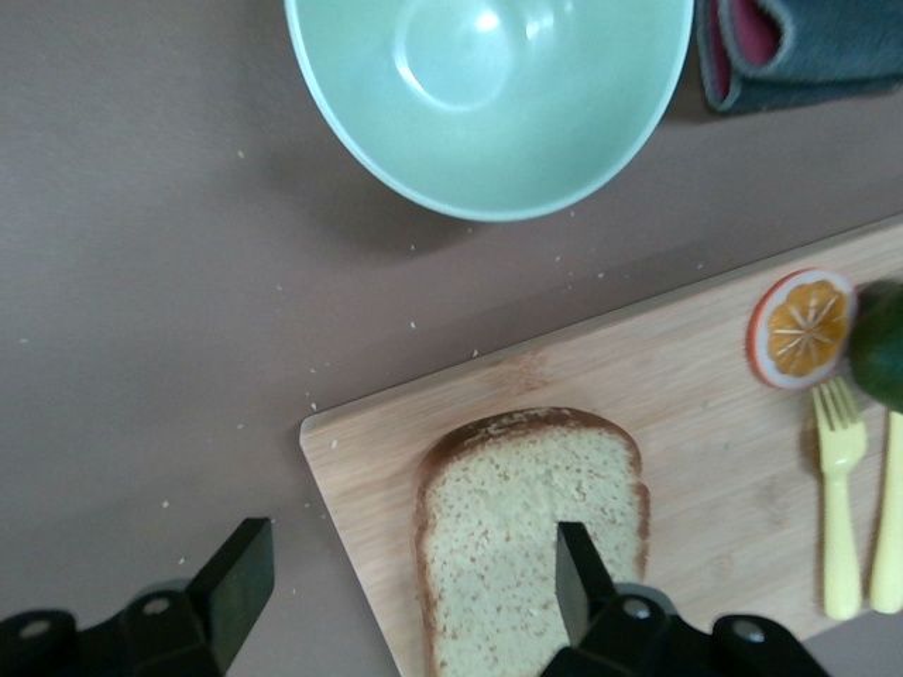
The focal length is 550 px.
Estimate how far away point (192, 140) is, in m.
0.195
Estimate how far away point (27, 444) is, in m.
0.212
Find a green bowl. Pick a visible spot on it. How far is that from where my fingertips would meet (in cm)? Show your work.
Where the fingertips would meet: at (419, 539), depth ≈ 16.4 cm
Green bowl: at (487, 100), depth ≈ 20.0 cm
Forward = object depth − fingertip depth = 20.0 − 16.4 = 3.6 cm
Right of the fingertips ≈ 2.3 cm
Down from the fingertips ≈ -14.8 cm
Straight-line distance = √(forward² + right² + down²) = √(3.6² + 2.3² + (-14.8)²) = 15.4 cm
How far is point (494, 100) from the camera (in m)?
0.200
